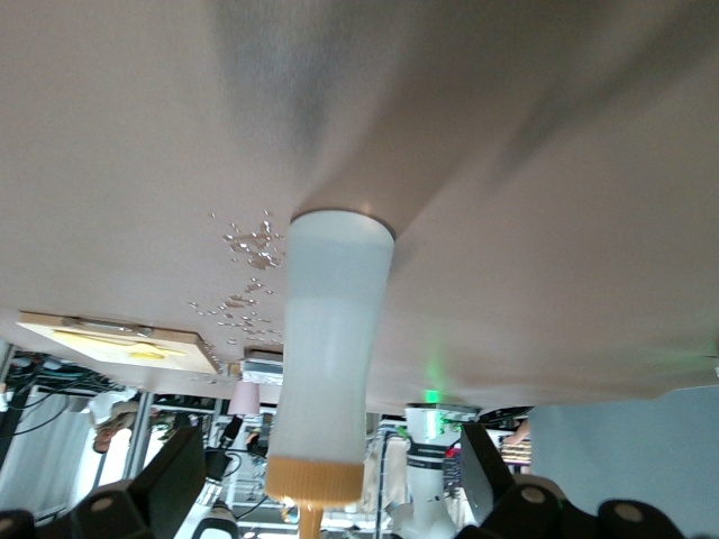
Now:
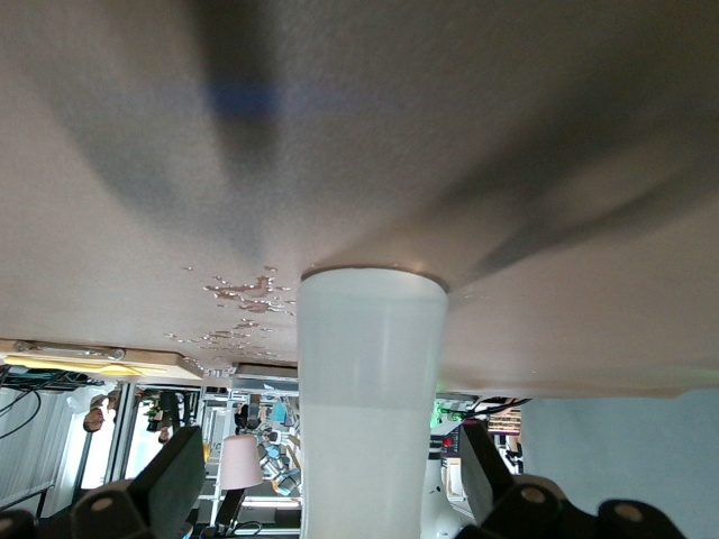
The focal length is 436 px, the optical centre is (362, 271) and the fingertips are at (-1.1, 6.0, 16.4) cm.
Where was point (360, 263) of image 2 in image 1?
[329, 205]
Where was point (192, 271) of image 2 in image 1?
[214, 216]
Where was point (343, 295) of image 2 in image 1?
[317, 238]
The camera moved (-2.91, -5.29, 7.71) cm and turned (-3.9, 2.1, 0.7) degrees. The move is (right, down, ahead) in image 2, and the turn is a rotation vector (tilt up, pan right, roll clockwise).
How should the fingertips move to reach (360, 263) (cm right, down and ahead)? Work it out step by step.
In image 1: (329, 205)
Lens distortion: small
With the camera's turn undone = (329, 205) rotated by (3.9, -2.1, -0.7) degrees = (311, 175)
Parallax in y = 175 - 263 = -88 px
Pixels from centre = 175 - 271 = -96 px
Depth = (focal length * move down - pixels from centre * move ahead) / parallax = (436 * (-5.29) - (-96) * 7.71) / (-88) = (-2306.44 - (-740.16)) / (-88) = -1566.28 / (-88) = 17.8 cm
Right of the camera = (x - centre x) * depth / focal length = (360 - 362) * 17.8 / 436 = -0.1 cm
Down from the camera = (y - centre y) * depth / focal length = (263 - 271) * 17.8 / 436 = -0.3 cm
Offset = (right, down, depth) - fingertips = (-0.1, -0.3, 17.8) - (-1.1, 6.0, 16.4) = (1.0, -6.3, 1.4) cm
Between the fingers? no
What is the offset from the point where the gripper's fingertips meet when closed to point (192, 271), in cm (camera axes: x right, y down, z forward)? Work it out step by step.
In image 1: (214, 216)
Lens distortion: small
With the camera's turn undone = (214, 216) rotated by (3.9, -2.1, -0.7) degrees = (193, 187)
Parallax in y = 187 - 271 = -84 px
Pixels from centre = 187 - 271 = -84 px
Depth = (focal length * move down - pixels from centre * move ahead) / parallax = (436 * (-5.29) - (-84) * 7.71) / (-84) = (-2306.44 - (-647.64)) / (-84) = -1658.8 / (-84) = 19.7 cm
Right of the camera = (x - centre x) * depth / focal length = (192 - 362) * 19.7 / 436 = -7.7 cm
Down from the camera = (y - centre y) * depth / focal length = (271 - 271) * 19.7 / 436 = 0.0 cm
Offset = (right, down, depth) - fingertips = (-7.7, 0.0, 19.7) - (-1.1, 6.0, 16.4) = (-6.6, -6.0, 3.3) cm
Between the fingers? no
